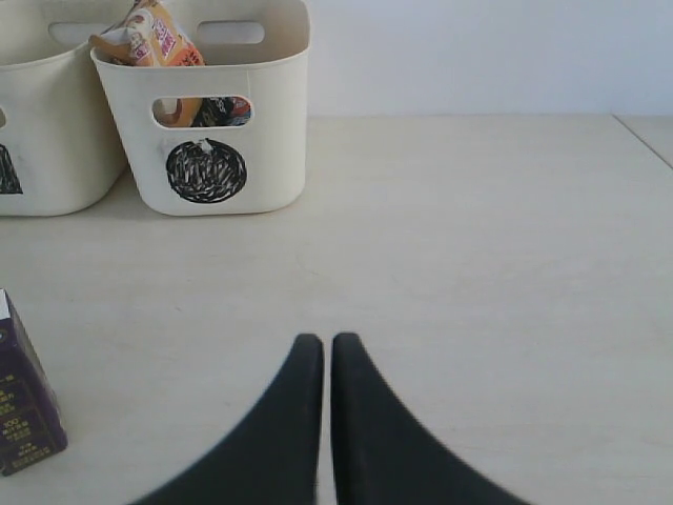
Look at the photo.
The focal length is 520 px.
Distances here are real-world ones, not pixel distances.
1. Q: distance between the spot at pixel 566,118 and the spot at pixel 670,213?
About 21.9cm.
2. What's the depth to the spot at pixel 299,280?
About 41.0cm.
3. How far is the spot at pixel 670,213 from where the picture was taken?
About 48.4cm.
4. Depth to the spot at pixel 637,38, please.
About 61.0cm.
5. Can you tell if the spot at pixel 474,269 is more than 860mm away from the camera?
No.
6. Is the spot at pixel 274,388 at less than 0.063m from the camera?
No.
